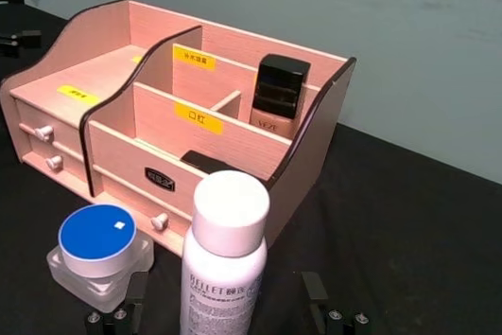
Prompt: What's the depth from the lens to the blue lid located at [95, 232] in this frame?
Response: 263 mm.

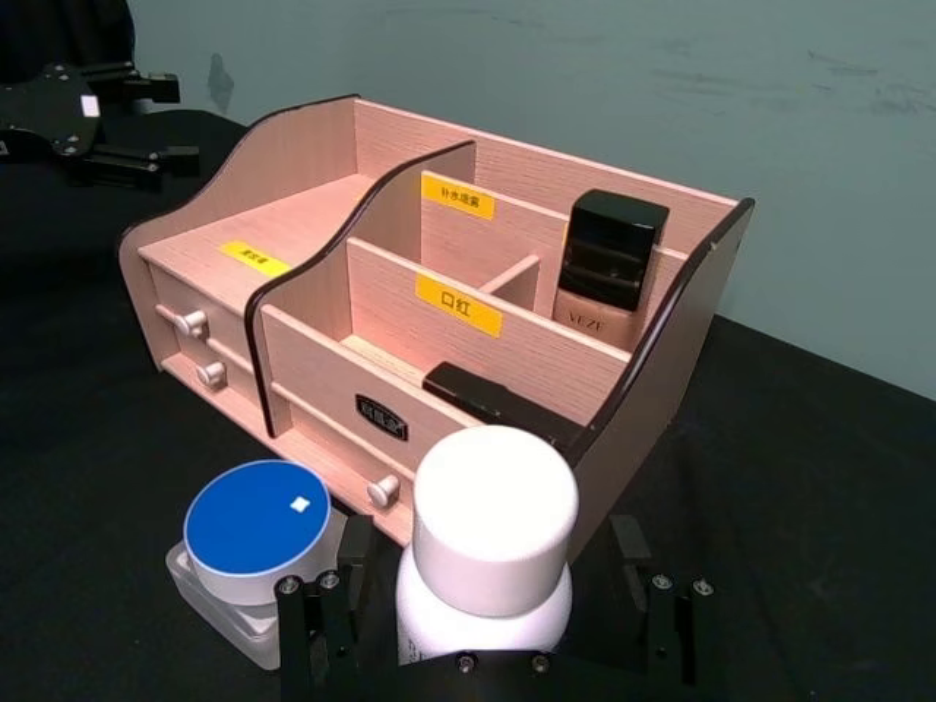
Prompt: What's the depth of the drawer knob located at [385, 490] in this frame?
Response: 269 mm.

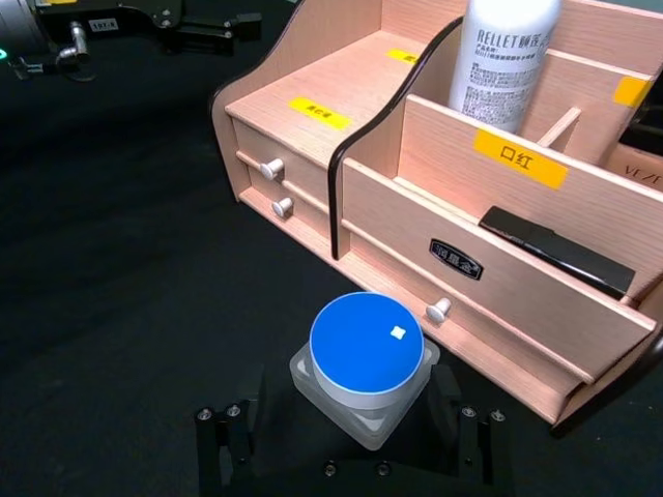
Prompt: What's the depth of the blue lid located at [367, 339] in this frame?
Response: 192 mm.

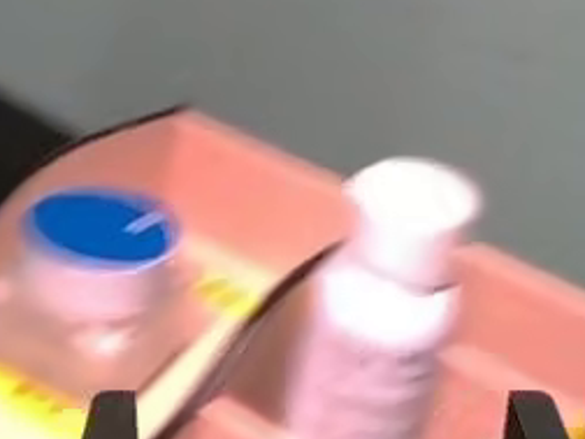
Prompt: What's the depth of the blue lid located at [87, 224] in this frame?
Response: 316 mm.

